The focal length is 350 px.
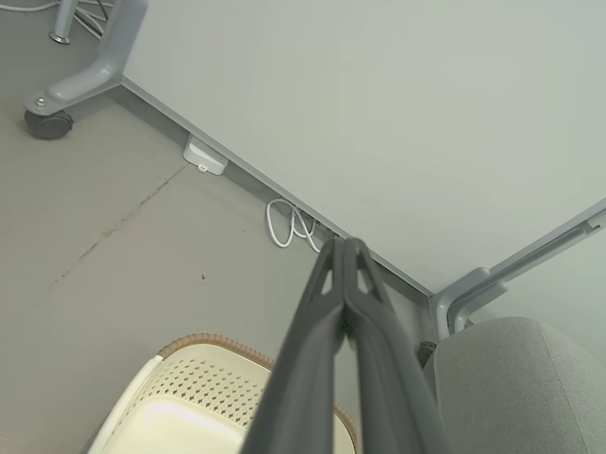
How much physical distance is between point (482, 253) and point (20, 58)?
107.3 centimetres

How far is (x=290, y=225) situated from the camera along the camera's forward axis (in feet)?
2.887

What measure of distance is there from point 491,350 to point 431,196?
1.121 feet

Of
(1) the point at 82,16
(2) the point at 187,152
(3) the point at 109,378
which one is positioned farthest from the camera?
(1) the point at 82,16

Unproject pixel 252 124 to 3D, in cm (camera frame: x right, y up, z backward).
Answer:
(-10.2, 21.4, -74.3)

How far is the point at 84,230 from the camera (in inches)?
23.14

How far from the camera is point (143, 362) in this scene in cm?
51.5

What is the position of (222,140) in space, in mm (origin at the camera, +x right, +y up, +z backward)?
(-172, 189, -782)

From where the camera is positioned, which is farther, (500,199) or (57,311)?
(500,199)

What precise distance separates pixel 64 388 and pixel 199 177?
469 millimetres

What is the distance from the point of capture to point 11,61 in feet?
2.320

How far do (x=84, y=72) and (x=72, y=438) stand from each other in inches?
23.62

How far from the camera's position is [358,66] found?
62.4cm

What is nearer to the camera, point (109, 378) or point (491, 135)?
point (109, 378)

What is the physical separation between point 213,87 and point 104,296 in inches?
16.88

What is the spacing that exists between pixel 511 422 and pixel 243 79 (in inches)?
29.72

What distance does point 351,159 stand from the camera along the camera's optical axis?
29.27 inches

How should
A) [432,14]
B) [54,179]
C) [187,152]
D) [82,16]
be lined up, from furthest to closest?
[82,16] → [187,152] → [54,179] → [432,14]

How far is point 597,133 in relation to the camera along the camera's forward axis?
58.8cm

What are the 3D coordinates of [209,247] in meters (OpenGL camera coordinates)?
(-0.177, -0.040, -0.701)

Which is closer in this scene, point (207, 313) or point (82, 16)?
point (207, 313)

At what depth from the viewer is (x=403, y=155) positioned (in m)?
0.710

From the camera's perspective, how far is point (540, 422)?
1.482 feet
